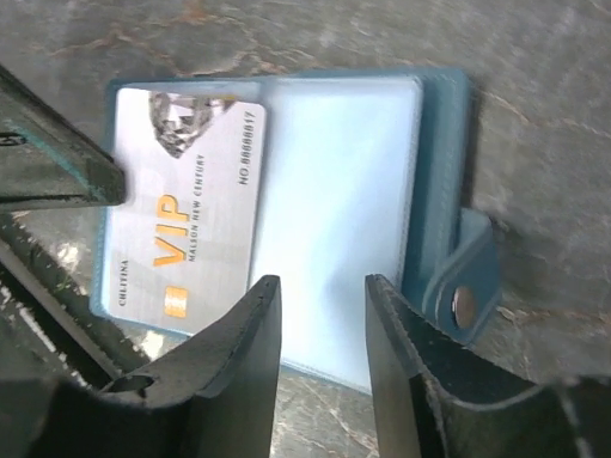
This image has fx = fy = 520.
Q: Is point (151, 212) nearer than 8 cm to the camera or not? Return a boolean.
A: False
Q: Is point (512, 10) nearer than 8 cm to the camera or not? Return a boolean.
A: False
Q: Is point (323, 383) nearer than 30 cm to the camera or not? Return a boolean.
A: True
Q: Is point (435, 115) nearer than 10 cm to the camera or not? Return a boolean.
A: False
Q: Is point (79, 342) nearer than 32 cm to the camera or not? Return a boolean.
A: True
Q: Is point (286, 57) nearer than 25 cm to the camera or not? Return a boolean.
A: True
